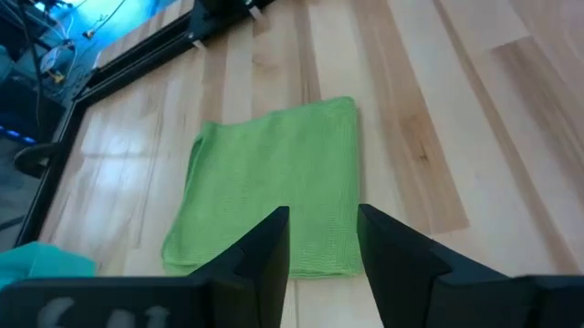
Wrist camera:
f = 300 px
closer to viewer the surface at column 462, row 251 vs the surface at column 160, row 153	the surface at column 462, row 251
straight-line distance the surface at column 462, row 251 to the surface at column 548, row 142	10 centimetres
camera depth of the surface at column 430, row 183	23 centimetres
